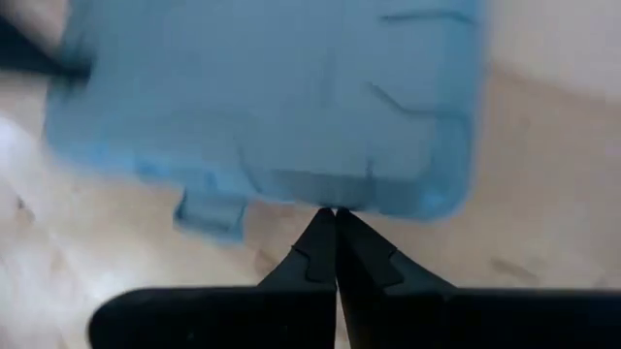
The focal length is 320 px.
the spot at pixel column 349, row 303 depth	8.6 centimetres
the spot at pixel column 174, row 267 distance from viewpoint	18.4 centimetres
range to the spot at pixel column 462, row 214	12.1 centimetres
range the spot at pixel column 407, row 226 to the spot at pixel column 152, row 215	15.5 centimetres
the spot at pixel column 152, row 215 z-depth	19.7 centimetres
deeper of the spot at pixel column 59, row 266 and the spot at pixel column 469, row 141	The spot at pixel column 59, row 266
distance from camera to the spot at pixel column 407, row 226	12.9 centimetres
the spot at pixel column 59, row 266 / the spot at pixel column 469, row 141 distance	29.1 centimetres
